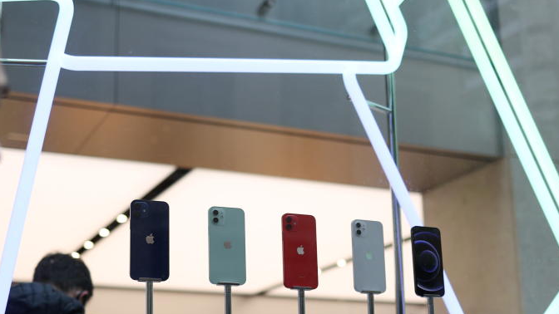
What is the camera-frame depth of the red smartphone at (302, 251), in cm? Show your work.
Edges: (298, 213), (300, 289)
Physical span across the view ≈ 17.2 cm
Span in the image = √((300 - 298)² + (289 - 213)²) = 76 px
Focal length ≈ 860 px
Depth = focal length · physical span / span in the image = 860 · 17.2 / 76 = 194.6 cm
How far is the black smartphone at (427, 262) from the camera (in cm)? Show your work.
Edges: (425, 226), (430, 297)
Physical span across the view ≈ 16.2 cm
Span in the image = √((430 - 425)² + (297 - 226)²) = 71 px
Depth = focal length · physical span / span in the image = 860 · 16.2 / 71 = 196.2 cm
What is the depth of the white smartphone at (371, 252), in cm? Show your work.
Edges: (367, 220), (370, 294)
Physical span across the view ≈ 18.1 cm
Span in the image = √((370 - 367)² + (294 - 220)²) = 74 px
Depth = focal length · physical span / span in the image = 860 · 18.1 / 74 = 210.4 cm
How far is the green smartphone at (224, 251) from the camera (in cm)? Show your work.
Edges: (226, 207), (227, 285)
Physical span across the view ≈ 17.3 cm
Span in the image = √((227 - 226)² + (285 - 207)²) = 78 px
Depth = focal length · physical span / span in the image = 860 · 17.3 / 78 = 190.7 cm
